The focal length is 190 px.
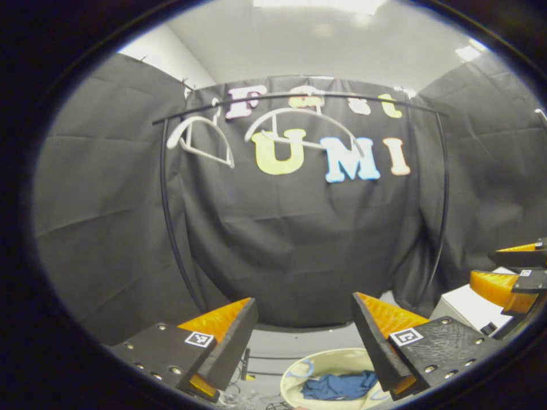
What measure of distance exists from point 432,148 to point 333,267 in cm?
109.2

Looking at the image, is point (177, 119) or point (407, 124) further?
point (177, 119)

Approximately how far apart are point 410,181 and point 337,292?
3.034ft

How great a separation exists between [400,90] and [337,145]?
32.91 inches

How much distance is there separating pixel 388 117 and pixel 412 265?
1.144 m

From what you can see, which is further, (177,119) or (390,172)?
(177,119)

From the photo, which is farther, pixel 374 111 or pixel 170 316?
pixel 374 111

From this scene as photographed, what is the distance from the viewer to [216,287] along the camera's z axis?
3.550 ft

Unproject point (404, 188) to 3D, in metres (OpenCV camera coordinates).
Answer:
(0.795, -0.120, 0.898)

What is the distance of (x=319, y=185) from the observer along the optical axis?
0.953 m

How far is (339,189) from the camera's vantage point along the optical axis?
93.3 centimetres

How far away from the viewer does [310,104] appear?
1019 mm

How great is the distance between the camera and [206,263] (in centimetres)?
104.9

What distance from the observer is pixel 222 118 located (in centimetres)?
108.3

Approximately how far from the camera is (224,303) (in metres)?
1.073

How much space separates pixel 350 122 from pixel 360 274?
42.19 inches

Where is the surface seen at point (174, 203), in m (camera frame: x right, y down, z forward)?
(-0.609, -0.010, 0.995)

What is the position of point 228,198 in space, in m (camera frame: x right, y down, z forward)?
(-0.262, -0.042, 1.028)

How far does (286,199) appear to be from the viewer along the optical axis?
38.60 inches

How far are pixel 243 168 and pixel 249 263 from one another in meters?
0.627

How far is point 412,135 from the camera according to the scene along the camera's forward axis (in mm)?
855
